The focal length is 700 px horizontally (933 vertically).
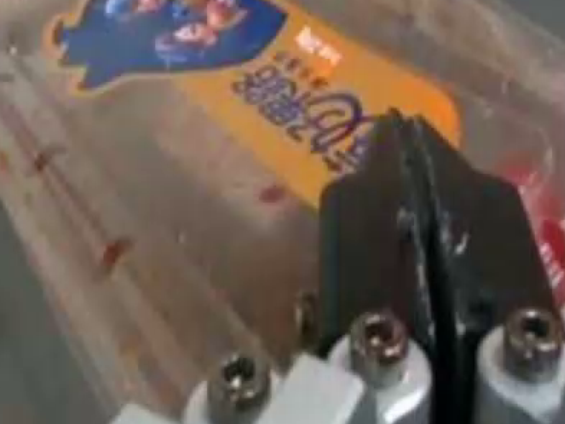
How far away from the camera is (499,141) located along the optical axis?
194mm

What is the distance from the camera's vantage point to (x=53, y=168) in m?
0.208

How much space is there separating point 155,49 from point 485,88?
0.356ft

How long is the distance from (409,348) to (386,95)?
12.5 cm

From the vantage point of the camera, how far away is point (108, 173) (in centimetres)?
20.7

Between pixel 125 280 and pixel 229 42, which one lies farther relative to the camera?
pixel 229 42

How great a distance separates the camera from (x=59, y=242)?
0.188 metres

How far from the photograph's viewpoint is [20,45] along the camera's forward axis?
9.64 inches

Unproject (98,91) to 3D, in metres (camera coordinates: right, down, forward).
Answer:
(-0.058, -0.029, 0.228)

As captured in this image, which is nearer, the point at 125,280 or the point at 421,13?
the point at 125,280

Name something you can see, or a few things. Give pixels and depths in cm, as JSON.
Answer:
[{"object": "tray", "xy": [259, 75], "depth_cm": 22.3}]

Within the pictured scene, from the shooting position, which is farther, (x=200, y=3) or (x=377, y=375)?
(x=200, y=3)

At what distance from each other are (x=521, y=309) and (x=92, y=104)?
16.0cm

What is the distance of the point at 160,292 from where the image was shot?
0.180m

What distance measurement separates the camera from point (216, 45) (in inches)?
9.26

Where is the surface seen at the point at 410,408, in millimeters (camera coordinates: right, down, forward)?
(17, 19, 89)

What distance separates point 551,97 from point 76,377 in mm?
141

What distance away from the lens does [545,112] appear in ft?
0.641
